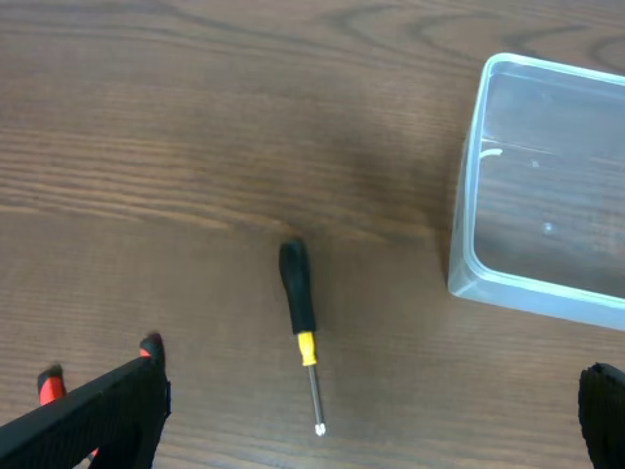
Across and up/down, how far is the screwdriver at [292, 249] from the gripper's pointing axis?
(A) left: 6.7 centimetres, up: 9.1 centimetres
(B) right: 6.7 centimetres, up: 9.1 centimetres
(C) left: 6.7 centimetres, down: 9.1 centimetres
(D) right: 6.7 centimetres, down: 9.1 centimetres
C
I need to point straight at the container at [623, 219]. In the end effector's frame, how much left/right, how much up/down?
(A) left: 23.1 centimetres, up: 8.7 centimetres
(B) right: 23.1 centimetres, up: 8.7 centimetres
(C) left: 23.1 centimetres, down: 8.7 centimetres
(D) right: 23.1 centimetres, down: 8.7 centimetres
D
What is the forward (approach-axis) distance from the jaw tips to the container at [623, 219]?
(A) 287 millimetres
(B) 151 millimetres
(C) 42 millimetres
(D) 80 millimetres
A
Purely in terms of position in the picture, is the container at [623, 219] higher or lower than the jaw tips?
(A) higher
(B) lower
A
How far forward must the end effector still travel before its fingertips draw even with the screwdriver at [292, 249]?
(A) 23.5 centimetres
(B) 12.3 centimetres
A
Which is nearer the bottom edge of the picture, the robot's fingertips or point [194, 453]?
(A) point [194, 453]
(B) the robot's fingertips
A
